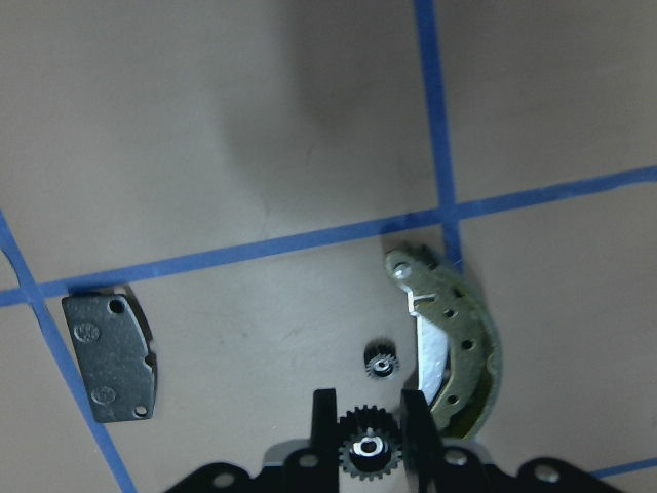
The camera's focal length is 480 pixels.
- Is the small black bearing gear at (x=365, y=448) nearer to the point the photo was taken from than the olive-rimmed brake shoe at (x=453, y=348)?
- yes
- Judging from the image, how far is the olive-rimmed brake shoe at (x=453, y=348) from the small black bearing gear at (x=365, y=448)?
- 0.143m
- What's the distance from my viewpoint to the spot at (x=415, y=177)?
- 0.267m
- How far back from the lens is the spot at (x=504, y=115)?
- 0.258m
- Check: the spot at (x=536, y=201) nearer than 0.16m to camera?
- no
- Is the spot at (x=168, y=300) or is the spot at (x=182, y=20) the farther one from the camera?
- the spot at (x=168, y=300)
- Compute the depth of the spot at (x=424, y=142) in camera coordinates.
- 0.260m
